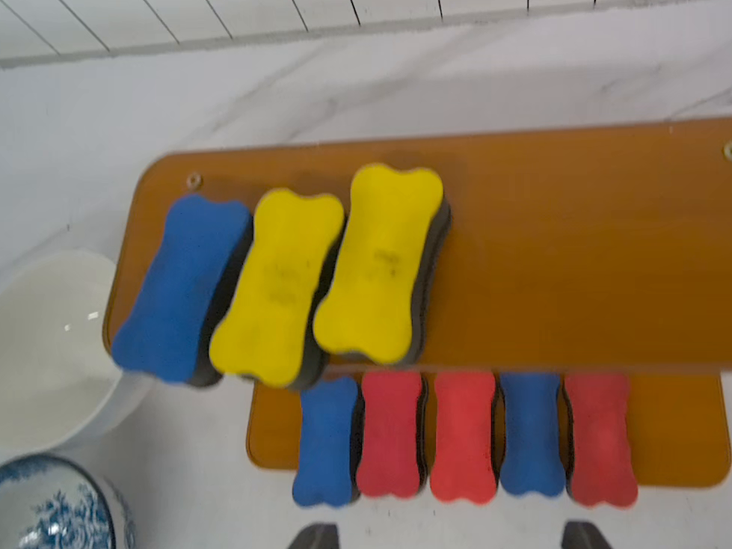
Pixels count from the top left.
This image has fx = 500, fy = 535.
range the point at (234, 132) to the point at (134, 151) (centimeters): 9.5
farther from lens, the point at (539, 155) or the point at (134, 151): point at (134, 151)
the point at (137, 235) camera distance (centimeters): 25.7
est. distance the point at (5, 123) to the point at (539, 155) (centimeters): 54.5
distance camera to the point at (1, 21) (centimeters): 55.2
